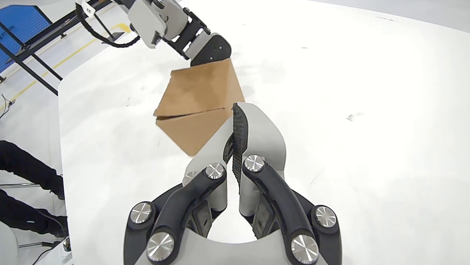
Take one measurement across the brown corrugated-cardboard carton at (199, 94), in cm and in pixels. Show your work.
Real span ≈ 10.8 cm
Edge pixels: (165, 132), (230, 61)
Apparent span = √((230 − 165)² + (132 − 61)²) = 96 px
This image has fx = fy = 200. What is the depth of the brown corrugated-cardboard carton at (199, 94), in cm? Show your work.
Depth = focal length × real span / apparent span = 200 × 10.8 / 96 = 22.5 cm
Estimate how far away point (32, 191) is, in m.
1.121
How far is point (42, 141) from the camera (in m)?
1.438
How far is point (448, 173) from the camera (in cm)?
16.4
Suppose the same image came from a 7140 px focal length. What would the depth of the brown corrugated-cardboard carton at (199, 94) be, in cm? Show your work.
Depth = focal length × real span / apparent span = 7140 × 10.8 / 96 = 803.2 cm
